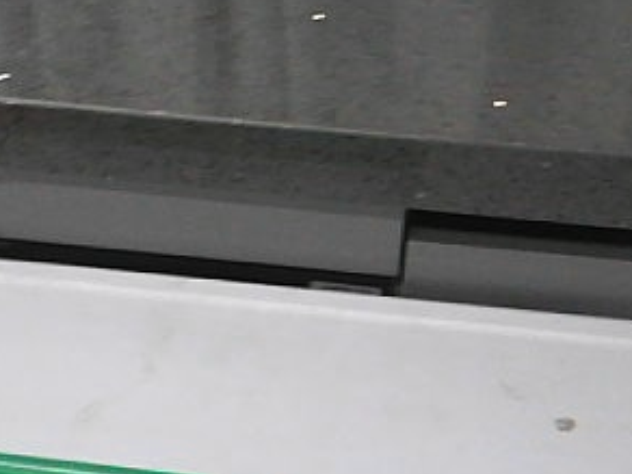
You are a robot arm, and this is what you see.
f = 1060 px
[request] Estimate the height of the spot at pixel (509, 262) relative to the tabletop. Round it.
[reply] about 0.02 metres
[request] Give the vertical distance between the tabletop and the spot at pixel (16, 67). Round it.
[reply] about 0.10 metres
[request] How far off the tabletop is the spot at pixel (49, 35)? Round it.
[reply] about 0.10 metres
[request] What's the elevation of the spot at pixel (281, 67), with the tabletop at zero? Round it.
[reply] about 0.10 metres
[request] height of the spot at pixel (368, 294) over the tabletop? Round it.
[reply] about 0.00 metres
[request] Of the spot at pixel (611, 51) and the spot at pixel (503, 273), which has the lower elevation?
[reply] the spot at pixel (503, 273)
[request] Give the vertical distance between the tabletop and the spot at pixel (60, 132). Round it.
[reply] about 0.08 metres
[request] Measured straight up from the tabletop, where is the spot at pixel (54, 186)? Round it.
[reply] about 0.05 metres
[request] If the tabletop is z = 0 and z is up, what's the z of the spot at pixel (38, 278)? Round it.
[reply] about 0.00 metres
